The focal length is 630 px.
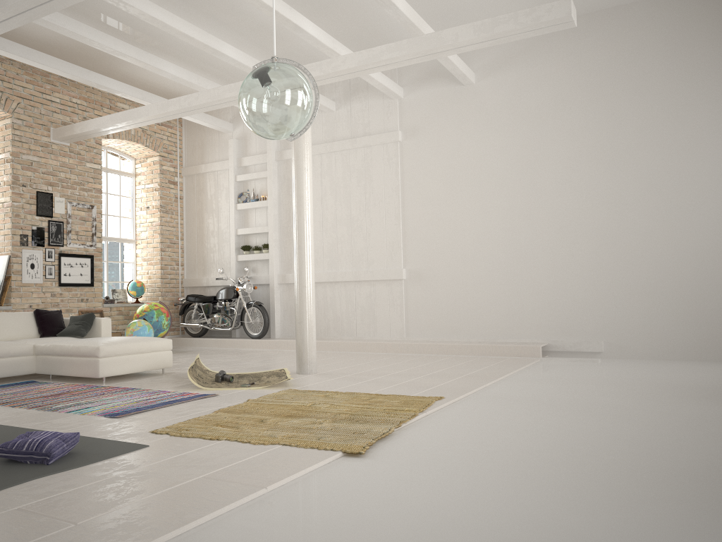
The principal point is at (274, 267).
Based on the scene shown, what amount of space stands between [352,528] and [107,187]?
34.1 ft

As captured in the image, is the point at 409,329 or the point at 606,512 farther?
the point at 409,329

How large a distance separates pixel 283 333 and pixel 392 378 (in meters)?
4.75

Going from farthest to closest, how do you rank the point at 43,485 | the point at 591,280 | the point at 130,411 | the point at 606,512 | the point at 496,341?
1. the point at 496,341
2. the point at 591,280
3. the point at 130,411
4. the point at 43,485
5. the point at 606,512

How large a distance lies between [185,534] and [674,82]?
8.74 m

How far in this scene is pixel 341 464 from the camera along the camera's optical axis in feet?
11.0

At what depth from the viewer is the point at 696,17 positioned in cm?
809

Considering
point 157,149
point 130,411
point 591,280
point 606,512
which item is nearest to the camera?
point 606,512

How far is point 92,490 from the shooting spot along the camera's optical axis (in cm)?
289

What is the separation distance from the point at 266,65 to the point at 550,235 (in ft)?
21.0

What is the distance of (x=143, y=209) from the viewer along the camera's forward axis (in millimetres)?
12339

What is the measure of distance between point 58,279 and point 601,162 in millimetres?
8224

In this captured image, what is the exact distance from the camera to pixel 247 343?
11058 mm

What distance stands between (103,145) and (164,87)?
158cm

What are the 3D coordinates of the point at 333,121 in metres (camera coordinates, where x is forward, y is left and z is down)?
(10.91, -1.02, -2.54)

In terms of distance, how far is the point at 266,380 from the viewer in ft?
21.8

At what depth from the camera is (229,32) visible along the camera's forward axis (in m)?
9.18

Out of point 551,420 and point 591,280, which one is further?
point 591,280

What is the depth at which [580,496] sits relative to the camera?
2.74m

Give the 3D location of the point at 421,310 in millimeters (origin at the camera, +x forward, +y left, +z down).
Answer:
(9960, -2328, 671)

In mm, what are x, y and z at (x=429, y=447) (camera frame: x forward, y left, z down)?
(3699, -914, 1054)

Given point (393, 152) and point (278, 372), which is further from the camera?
point (393, 152)

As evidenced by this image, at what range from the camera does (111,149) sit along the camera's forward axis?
11997 millimetres
